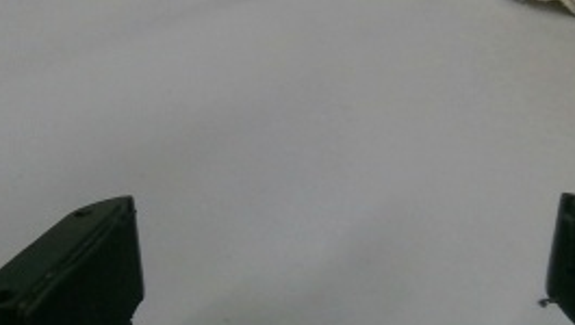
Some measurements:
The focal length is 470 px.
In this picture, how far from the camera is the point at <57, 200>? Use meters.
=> 0.151 m
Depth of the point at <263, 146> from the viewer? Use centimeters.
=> 17.4 cm
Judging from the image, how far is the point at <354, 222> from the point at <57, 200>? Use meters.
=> 0.097 m
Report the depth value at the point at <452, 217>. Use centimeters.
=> 16.1 cm
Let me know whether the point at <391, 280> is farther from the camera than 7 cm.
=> Yes
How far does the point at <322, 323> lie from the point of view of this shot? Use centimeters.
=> 13.3 cm
